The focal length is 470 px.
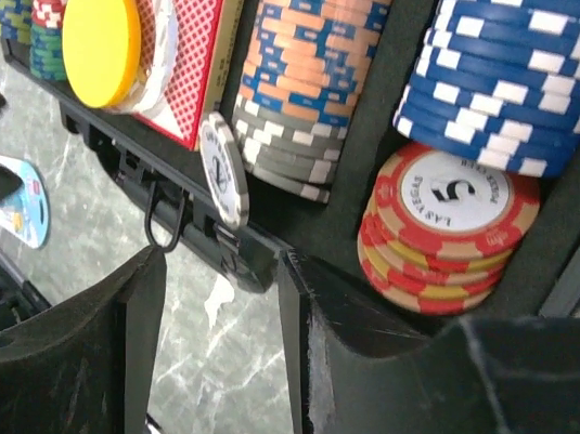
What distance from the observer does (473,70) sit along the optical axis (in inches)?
3.87

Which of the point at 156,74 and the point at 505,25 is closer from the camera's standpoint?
the point at 505,25

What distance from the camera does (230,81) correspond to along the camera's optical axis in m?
0.162

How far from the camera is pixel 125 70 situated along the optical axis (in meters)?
0.160

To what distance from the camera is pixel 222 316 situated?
0.262 metres

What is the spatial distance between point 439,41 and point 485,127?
0.070ft

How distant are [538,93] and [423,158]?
0.041 metres

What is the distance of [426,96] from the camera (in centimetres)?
10.7

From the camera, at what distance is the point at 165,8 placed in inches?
6.27

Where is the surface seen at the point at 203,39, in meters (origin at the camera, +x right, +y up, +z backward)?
(-0.030, 0.060, -0.155)

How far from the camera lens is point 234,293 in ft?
0.830

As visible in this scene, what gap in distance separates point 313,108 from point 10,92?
15.34 inches

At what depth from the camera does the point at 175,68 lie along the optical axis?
0.547 feet

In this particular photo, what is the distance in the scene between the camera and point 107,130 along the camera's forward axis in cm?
21.3

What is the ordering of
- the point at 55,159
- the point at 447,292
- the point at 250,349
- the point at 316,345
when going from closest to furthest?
the point at 316,345 < the point at 447,292 < the point at 250,349 < the point at 55,159

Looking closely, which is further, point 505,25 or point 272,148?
point 272,148

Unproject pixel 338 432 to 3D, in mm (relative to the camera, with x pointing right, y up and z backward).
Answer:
(6, -28, -62)

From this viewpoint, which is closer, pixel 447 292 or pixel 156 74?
pixel 447 292

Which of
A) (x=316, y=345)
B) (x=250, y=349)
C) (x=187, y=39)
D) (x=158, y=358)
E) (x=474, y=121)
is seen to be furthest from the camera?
(x=158, y=358)

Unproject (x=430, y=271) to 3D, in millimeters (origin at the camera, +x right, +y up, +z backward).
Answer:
(35, -13, -123)

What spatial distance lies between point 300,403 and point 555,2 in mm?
88

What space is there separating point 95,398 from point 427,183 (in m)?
0.096

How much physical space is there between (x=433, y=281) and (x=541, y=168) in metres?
0.037
